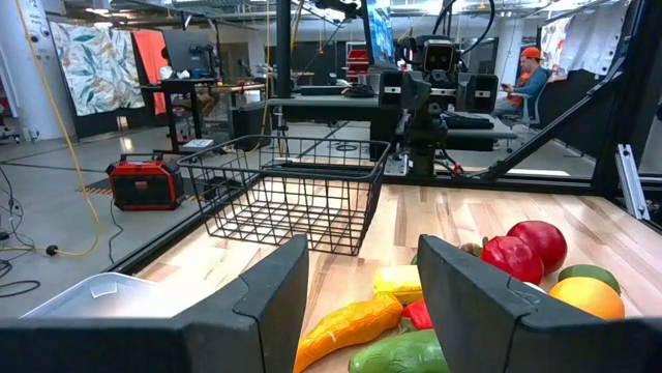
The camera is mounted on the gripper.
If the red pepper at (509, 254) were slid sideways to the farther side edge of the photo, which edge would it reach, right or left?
left

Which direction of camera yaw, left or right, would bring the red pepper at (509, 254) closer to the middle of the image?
right

